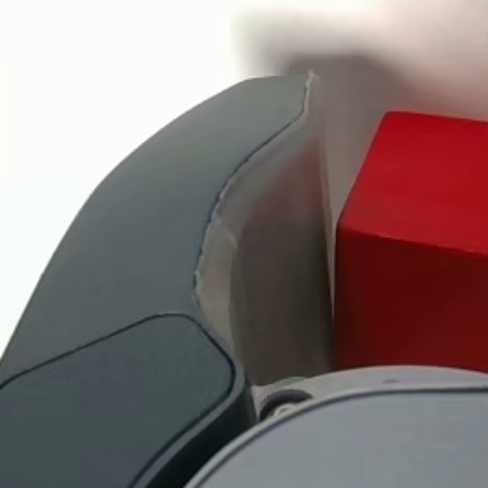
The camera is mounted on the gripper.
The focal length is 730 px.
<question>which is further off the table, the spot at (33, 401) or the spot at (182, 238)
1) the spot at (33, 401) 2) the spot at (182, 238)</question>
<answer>1</answer>
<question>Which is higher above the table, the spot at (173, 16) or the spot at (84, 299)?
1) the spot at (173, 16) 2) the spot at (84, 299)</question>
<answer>2</answer>
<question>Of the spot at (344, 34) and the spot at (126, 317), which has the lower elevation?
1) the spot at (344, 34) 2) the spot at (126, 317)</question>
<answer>1</answer>
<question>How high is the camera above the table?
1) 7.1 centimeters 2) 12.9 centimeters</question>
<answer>2</answer>
